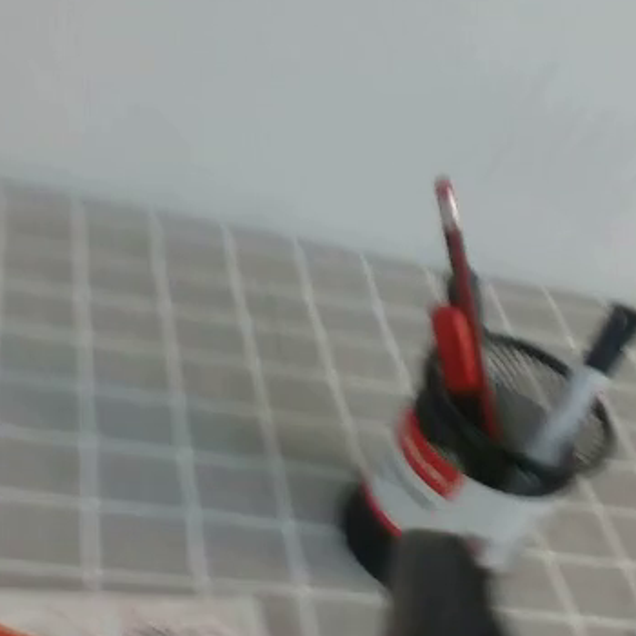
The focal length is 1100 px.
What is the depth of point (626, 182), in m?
0.738
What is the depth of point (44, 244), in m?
0.637
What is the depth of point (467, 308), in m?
0.461
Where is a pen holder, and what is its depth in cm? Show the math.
Pixel: (464, 482)
Opposite edges: (367, 569), (561, 360)
Size in the image = sqrt((561 - 367)**2 + (569 - 360)**2) = 285 px
Real size ~ 13.0 cm
Distance from the camera = focal length * real size / size in the image = 1100 * 13.0 / 285 = 50.2 cm
